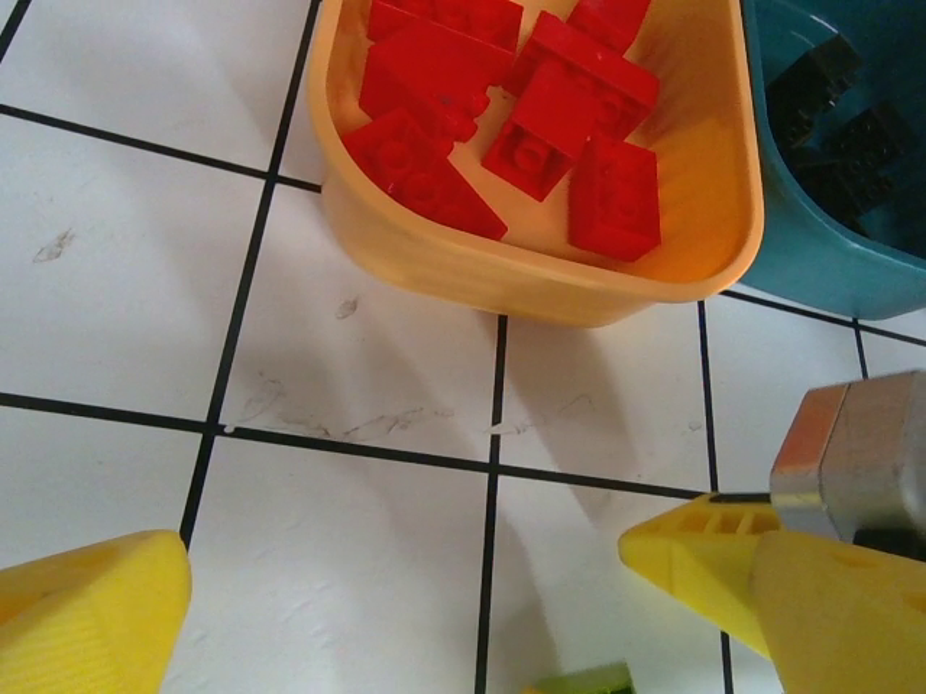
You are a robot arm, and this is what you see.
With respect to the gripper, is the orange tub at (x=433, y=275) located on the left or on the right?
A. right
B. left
B
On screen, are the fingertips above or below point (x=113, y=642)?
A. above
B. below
A
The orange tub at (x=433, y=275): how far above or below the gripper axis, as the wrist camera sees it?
Up by 1 cm
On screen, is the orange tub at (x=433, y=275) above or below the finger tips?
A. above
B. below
A
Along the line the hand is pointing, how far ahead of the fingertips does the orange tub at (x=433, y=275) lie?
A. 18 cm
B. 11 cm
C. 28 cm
B
